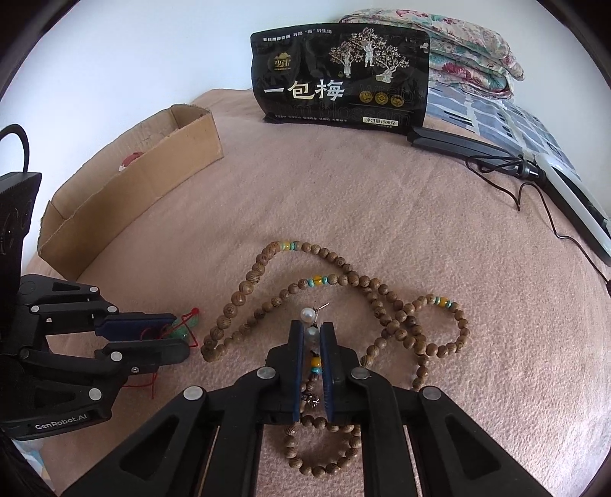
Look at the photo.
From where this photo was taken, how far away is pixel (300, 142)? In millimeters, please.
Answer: 255 millimetres.
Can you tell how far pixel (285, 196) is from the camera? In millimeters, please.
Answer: 197 millimetres.
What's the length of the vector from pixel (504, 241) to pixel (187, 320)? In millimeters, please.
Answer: 261 millimetres.
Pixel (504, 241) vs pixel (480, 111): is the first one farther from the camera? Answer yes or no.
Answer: No.
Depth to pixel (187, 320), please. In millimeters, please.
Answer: 138 millimetres.
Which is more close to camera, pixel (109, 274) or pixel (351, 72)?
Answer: Pixel (109, 274).
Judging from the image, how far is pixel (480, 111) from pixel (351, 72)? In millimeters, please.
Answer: 502 millimetres.
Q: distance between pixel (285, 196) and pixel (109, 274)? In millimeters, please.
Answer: 190 millimetres.
